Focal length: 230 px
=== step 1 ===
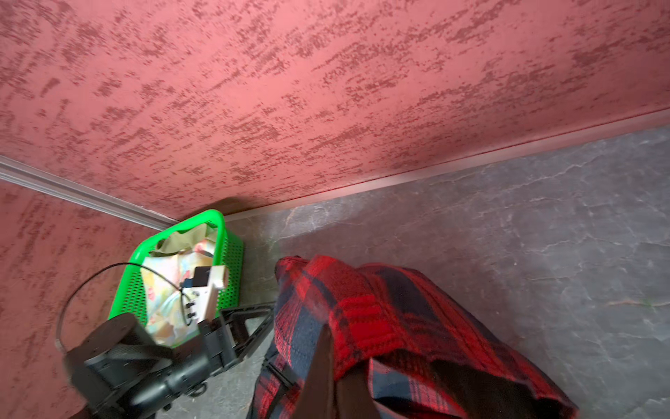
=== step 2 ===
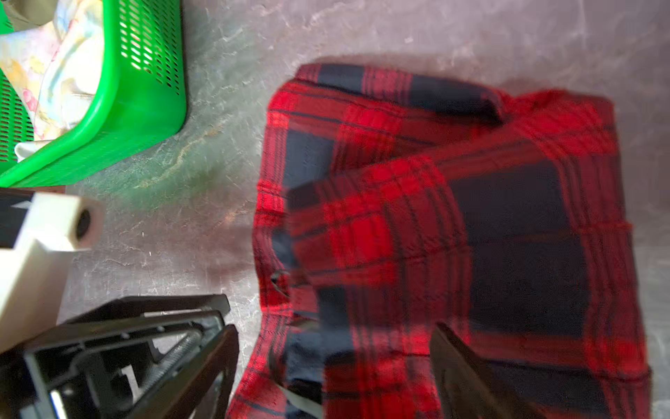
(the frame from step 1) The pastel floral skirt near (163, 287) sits 561 mm from the camera.
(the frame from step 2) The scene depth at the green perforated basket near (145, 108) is 244 mm.
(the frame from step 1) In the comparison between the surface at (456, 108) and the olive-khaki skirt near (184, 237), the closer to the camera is the surface at (456, 108).
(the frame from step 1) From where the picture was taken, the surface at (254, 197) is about 580 mm away.
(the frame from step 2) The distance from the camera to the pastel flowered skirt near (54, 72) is 270 mm.
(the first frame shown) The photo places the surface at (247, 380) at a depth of 429 mm.
